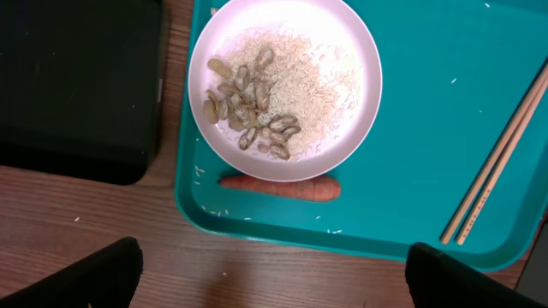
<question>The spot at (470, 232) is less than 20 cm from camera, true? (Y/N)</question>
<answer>N</answer>
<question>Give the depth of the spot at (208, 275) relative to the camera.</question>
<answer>33.8 cm</answer>
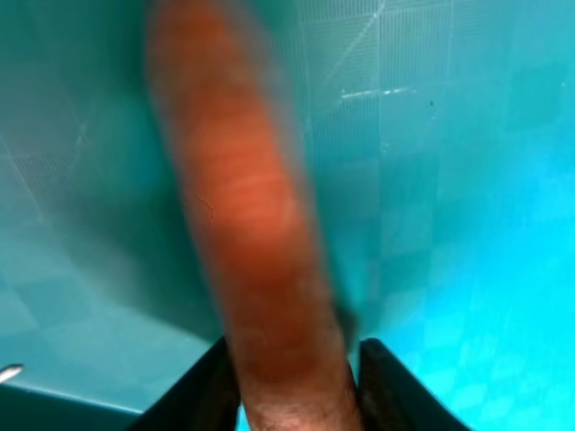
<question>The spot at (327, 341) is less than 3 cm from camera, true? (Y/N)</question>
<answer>N</answer>
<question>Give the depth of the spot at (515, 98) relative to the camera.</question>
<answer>7.4 cm</answer>
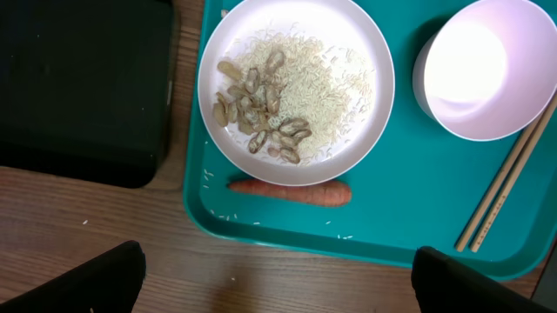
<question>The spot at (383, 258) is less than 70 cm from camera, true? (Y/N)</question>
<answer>Y</answer>
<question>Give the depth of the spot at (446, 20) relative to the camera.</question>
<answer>27.3 cm</answer>
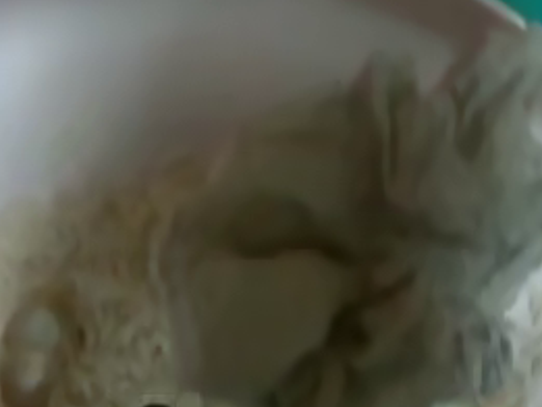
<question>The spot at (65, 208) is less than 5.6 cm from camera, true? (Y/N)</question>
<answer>N</answer>
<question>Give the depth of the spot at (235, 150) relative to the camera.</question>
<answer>12.2 cm</answer>
